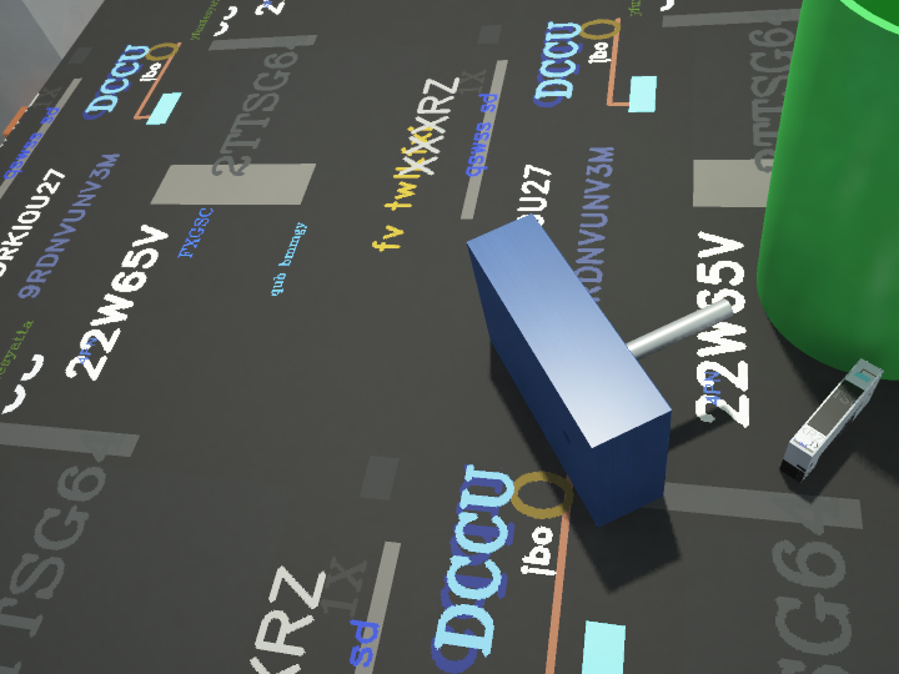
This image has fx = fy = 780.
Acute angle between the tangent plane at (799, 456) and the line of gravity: 1 deg
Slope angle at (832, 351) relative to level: 87 deg
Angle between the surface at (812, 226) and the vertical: 1 deg
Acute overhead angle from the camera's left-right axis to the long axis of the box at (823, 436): 44 deg
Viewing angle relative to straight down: 37 deg
